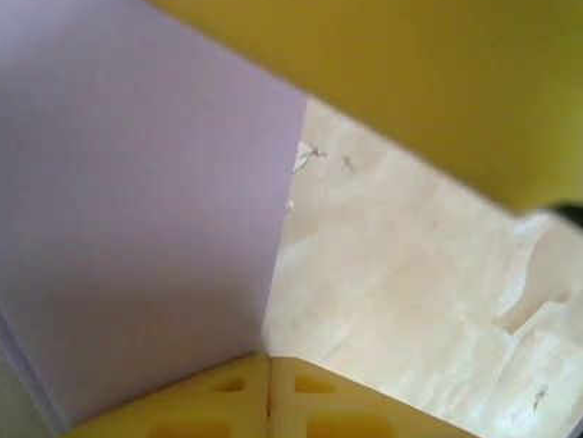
How far into the scene is point 196,345, counting from the camera? Answer in a sentence. Point 196,345 has a depth from the camera of 83 mm.
How far into the scene is point 209,120, counting from the camera? Answer in a sentence. Point 209,120 has a depth from the camera of 71 mm.
How far into the scene is point 364,0, counting from the camera? Answer in a sentence. Point 364,0 has a depth from the camera of 26 mm.
How far into the scene is point 262,287, counting from the camera? Answer in a sentence. Point 262,287 has a depth from the camera of 89 mm.
How far into the scene is point 294,212, counting from the camera? Answer in a sentence. Point 294,212 has a depth from the camera of 89 mm.
How far into the scene is point 285,153, counting from the camera? Answer in a sentence. Point 285,153 has a depth from the camera of 82 mm.
Work out how far point 53,157 is from the camera's viewpoint. Answer in a sentence. The camera is separated from point 53,157 by 60 mm.
